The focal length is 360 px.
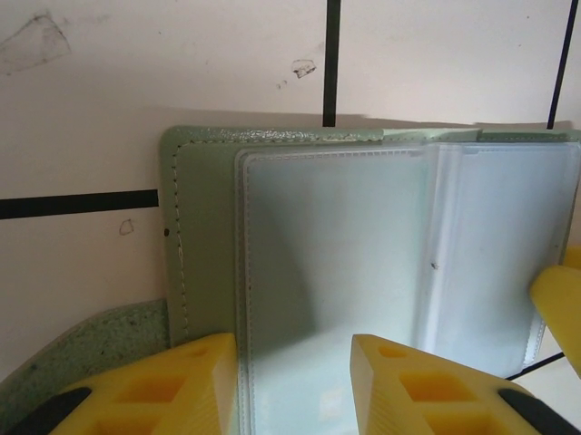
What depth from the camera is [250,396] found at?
102 mm

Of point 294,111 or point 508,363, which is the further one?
point 508,363

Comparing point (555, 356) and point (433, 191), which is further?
point (555, 356)

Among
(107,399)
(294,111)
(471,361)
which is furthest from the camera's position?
(471,361)

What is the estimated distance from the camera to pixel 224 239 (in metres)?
0.088

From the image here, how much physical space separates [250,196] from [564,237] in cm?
14.9

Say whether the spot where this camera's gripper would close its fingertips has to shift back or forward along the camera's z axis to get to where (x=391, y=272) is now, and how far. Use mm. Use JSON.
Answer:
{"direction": "forward", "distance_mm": 19}

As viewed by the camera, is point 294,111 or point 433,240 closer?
point 294,111

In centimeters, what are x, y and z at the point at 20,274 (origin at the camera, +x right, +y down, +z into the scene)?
(-5.5, 1.1, 7.3)

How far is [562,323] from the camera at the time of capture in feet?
0.409

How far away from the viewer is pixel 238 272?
9.1 cm

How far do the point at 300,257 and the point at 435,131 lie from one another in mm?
57

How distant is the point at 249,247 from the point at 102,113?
0.044 meters

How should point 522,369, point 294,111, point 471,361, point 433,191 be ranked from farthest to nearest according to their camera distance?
point 522,369 > point 471,361 > point 433,191 > point 294,111

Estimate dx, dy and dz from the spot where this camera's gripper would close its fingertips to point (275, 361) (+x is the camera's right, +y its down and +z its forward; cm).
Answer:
(-0.5, 0.6, 0.9)

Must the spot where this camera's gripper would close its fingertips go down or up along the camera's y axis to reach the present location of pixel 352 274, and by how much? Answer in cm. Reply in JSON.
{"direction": "up", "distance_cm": 1.8}

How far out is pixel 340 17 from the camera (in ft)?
0.293

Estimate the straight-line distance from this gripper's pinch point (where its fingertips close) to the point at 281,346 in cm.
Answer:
0.9

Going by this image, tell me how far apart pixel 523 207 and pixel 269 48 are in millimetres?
113

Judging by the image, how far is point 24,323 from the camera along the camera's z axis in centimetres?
7.5

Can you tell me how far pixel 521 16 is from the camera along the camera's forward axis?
0.116 m

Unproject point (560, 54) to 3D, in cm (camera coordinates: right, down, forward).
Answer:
(9.8, -6.0, 12.9)

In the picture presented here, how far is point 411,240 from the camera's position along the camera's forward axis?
11.3 centimetres

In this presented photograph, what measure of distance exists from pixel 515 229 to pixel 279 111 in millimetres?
106

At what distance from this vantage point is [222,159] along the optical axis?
83 mm

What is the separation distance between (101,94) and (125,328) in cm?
5.2

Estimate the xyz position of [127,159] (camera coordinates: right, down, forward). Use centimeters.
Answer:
(-3.4, -1.3, 7.6)
